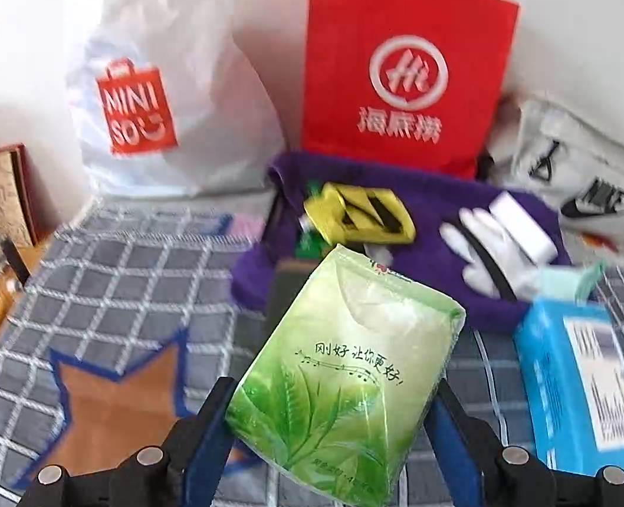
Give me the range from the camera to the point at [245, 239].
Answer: ~0.365 metres
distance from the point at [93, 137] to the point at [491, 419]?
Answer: ~0.481 metres
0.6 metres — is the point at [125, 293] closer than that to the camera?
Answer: Yes
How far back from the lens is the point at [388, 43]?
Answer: ~0.335 metres
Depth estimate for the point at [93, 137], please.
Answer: ~0.346 metres
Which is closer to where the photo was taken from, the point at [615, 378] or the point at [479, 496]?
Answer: The point at [479, 496]
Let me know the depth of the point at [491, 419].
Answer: ~0.233 metres
